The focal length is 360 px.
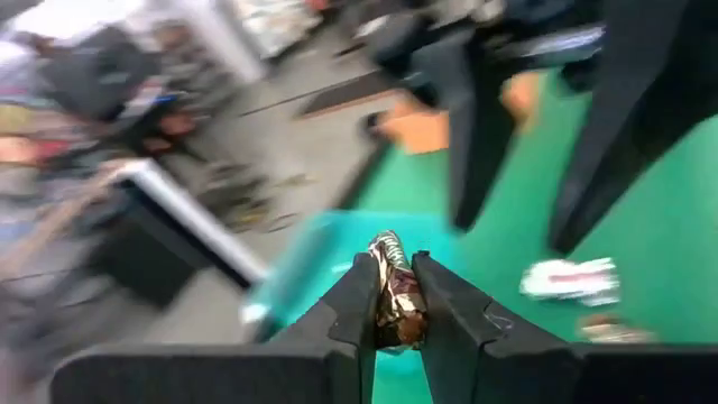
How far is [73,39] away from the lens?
9.556 feet

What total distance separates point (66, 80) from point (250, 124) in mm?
1991

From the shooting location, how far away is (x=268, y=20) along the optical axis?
5223mm

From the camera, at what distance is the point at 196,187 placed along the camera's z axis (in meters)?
3.628

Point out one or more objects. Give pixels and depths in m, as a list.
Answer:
- gold-brown wrapped sweet [394, 294]: 0.090 m

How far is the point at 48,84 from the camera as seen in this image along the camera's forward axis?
9.380 ft

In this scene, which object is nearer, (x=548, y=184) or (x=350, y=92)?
(x=548, y=184)

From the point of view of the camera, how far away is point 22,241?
8.789ft

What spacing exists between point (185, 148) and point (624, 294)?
412.7 cm

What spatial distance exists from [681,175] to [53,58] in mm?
3877

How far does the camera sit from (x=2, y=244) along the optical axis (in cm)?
262.8

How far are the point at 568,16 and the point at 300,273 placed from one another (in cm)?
35.1

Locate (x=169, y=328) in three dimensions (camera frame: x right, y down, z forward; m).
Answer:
(-1.188, 0.758, 2.227)

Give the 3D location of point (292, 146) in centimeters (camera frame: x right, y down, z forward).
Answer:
(-65.0, -54.8, 337.7)

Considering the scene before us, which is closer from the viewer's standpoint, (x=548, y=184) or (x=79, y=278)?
(x=548, y=184)

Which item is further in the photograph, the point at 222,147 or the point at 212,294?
the point at 222,147

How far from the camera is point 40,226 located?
271.6 cm

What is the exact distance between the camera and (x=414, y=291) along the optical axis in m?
0.091
